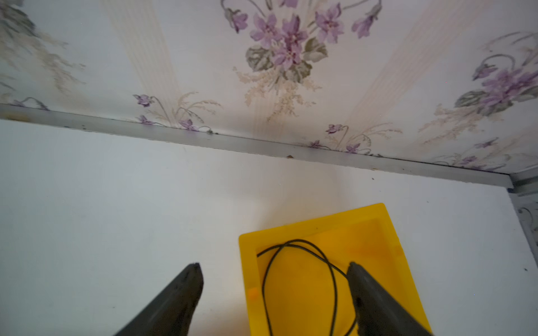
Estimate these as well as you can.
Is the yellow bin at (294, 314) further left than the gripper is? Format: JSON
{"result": false}
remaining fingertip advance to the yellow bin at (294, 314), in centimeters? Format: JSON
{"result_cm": 4.1}
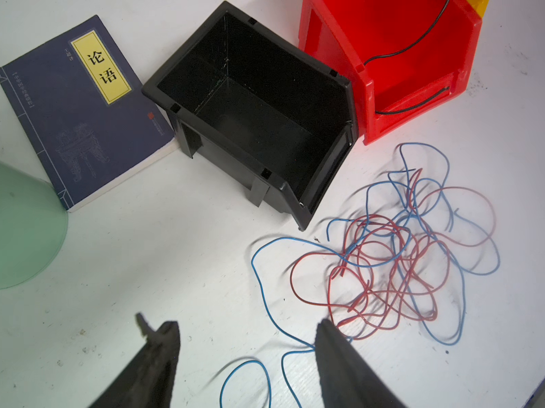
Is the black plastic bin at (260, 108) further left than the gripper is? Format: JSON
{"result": false}
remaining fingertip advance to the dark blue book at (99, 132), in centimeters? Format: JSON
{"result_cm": 18.8}
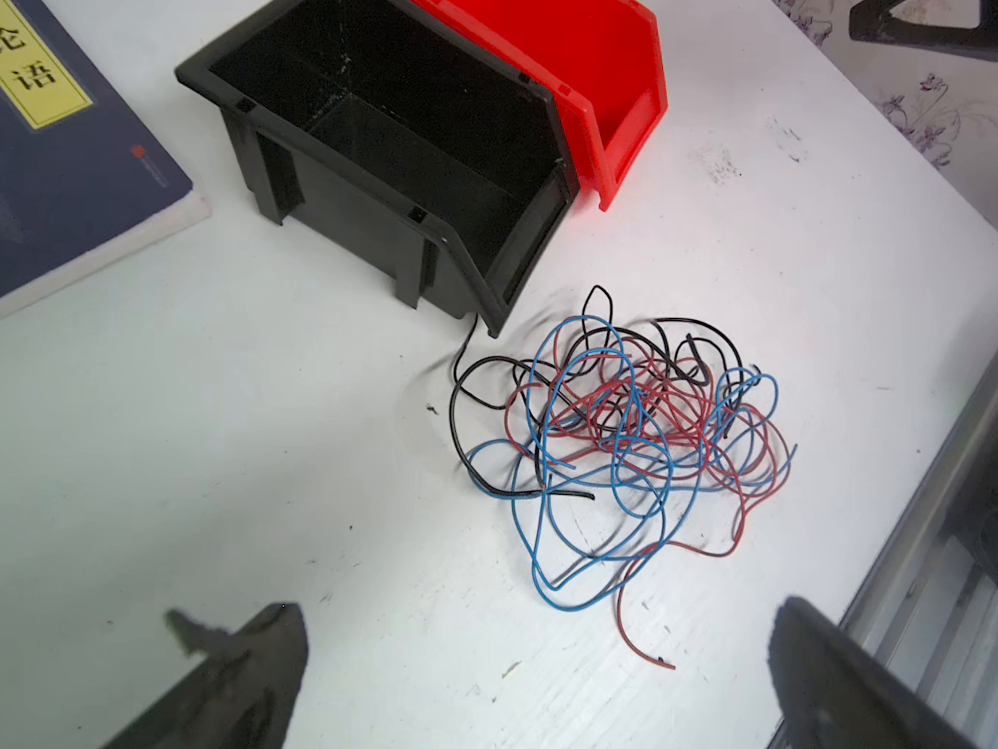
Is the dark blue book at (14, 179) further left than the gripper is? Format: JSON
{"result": true}
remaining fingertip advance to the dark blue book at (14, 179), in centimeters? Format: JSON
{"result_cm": 18.9}
